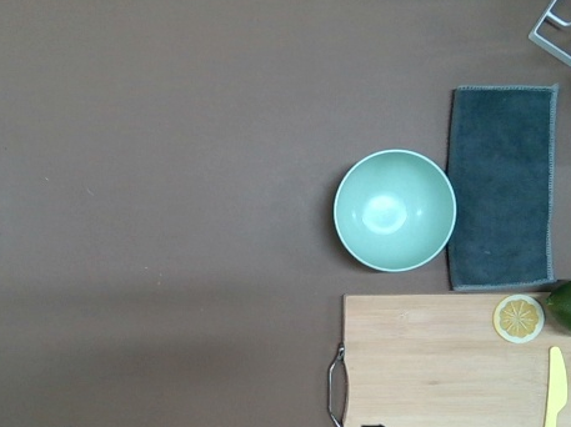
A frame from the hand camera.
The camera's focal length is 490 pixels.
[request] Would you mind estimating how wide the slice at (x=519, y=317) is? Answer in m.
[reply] 0.059 meters
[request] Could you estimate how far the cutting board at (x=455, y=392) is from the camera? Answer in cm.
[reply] 57.9 centimeters
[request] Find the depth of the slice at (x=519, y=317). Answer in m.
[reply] 0.570 meters
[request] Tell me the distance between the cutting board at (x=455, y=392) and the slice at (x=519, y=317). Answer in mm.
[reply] 117 millimeters
